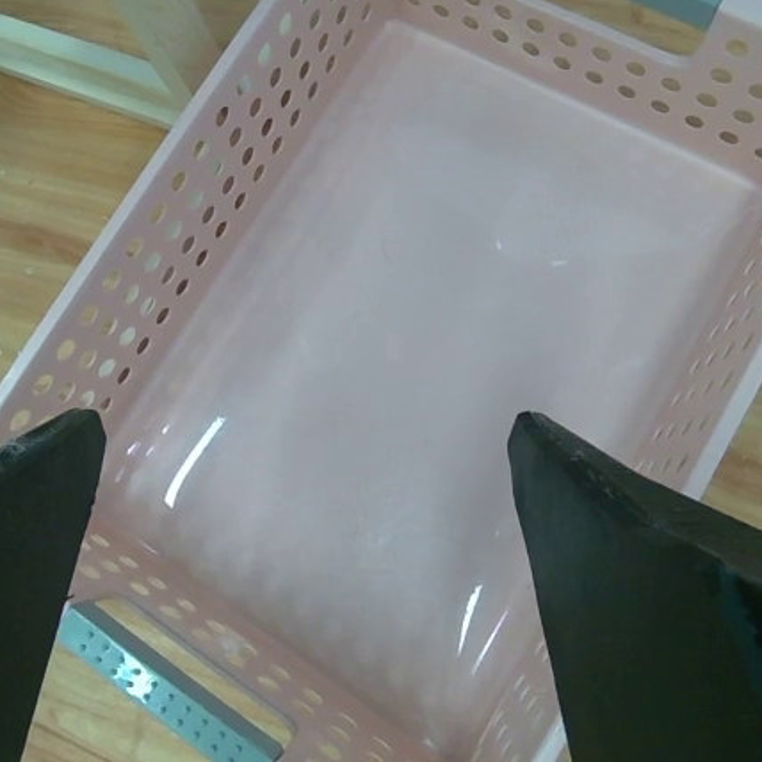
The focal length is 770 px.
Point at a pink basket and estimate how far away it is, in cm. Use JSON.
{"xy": [481, 214], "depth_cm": 33.5}
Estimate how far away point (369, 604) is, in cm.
30.5
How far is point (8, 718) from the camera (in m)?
0.11
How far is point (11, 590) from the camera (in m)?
0.11
